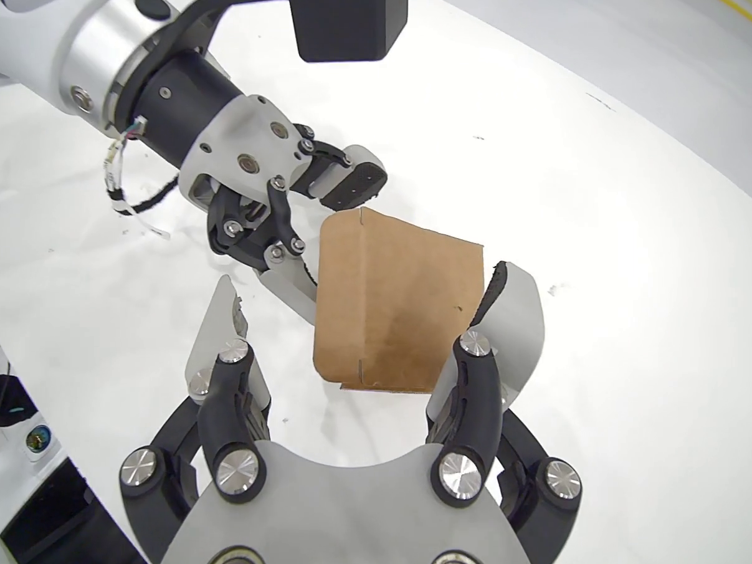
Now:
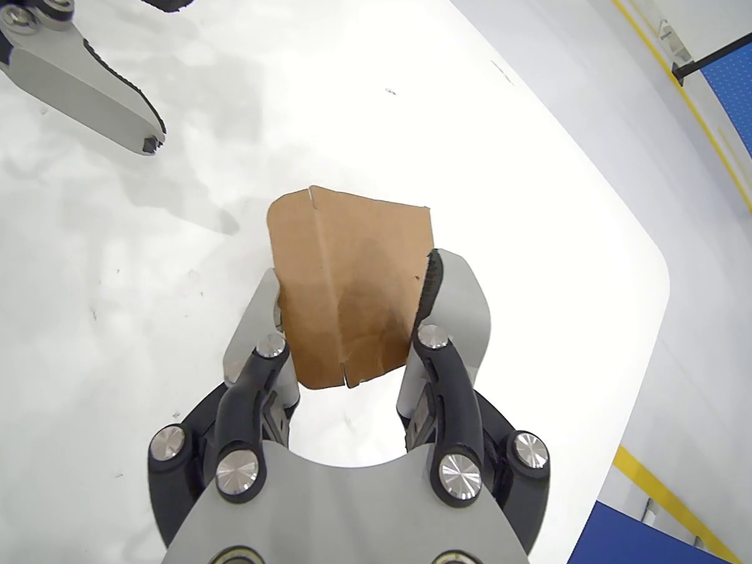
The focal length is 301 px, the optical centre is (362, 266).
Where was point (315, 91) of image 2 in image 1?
[409, 147]
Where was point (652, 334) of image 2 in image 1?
out of view
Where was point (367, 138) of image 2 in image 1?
[457, 179]
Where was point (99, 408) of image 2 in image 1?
hidden
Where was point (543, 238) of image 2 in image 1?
[671, 267]
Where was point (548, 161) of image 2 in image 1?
[666, 181]
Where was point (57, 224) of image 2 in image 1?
[220, 261]
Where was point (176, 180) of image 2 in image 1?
[301, 227]
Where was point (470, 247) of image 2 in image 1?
[576, 278]
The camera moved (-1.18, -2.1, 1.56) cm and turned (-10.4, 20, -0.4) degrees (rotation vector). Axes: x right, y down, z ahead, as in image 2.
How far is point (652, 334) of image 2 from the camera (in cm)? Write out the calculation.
In image 1: out of view, so can't triangulate
Depth ~ 35.3 cm
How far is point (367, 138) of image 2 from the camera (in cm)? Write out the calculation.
In image 1: (457, 179)
Lens distortion: small
With the camera's turn undone = (457, 179) rotated by (10.4, -20, 0.4) degrees = (352, 122)
Shift in y = 122 - 138 = -16 px
Pixels from centre = 122 - 266 = -144 px
Depth = (focal length * move down - pixels from centre * move ahead) / shift = (301 * (-2.1) - (-144) * 1.56) / (-16) = (-632.1 - (-224.64)) / (-16) = -407.46 / (-16) = 25.5 cm
